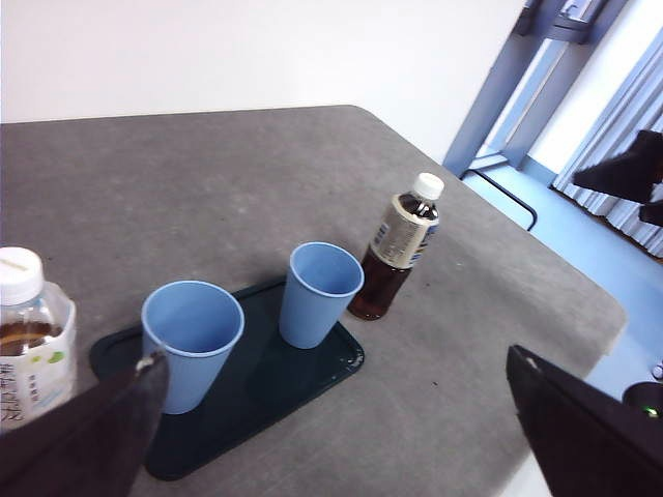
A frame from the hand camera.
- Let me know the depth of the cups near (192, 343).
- 45.8 cm
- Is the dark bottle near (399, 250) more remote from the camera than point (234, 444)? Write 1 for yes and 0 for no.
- 1
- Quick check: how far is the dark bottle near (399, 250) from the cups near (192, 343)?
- 25.1 cm
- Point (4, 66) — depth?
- 62.2 cm
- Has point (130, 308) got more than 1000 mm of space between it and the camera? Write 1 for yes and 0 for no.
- 0
